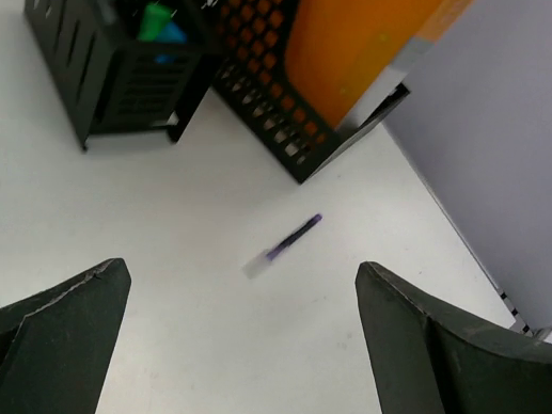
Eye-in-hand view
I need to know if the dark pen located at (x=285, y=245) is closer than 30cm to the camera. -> no
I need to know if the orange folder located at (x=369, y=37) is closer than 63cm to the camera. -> yes
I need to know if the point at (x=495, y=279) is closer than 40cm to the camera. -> no
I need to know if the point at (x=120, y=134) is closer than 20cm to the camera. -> no
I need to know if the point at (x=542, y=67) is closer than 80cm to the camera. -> yes
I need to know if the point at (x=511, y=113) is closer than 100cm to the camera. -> yes
